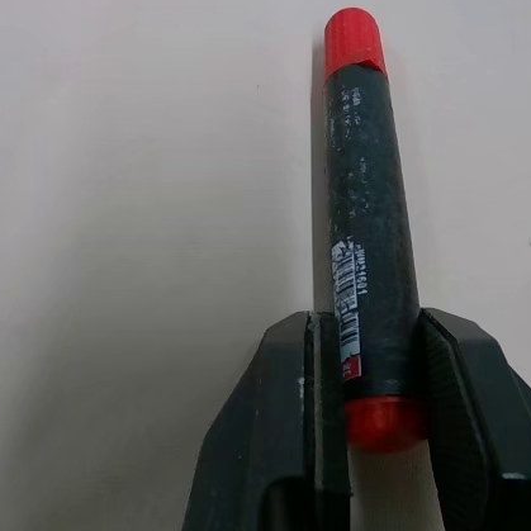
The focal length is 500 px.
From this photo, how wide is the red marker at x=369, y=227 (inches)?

0.6 inches

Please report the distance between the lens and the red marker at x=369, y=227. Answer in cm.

9.7 centimetres

